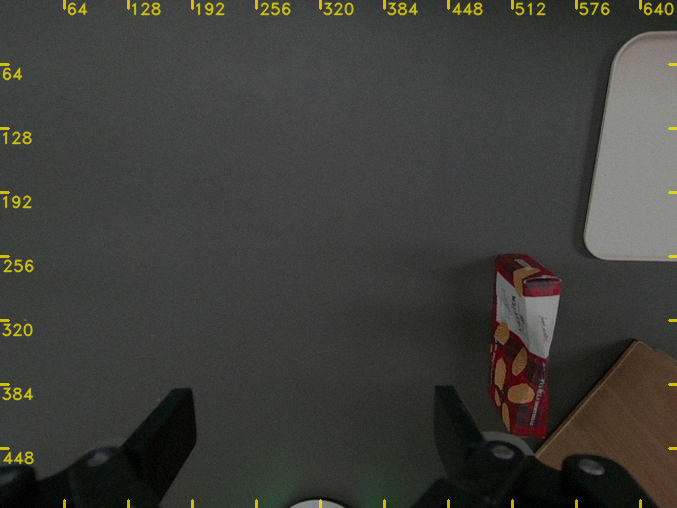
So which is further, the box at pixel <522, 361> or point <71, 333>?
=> point <71, 333>
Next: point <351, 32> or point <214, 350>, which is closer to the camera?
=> point <351, 32>
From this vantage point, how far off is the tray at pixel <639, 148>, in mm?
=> 498 millimeters
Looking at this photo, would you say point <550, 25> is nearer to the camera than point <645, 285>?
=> yes
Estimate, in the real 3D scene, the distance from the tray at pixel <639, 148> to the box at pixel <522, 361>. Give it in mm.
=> 297 millimeters
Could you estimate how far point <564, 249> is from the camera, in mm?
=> 541 millimeters
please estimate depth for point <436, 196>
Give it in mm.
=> 535 millimeters
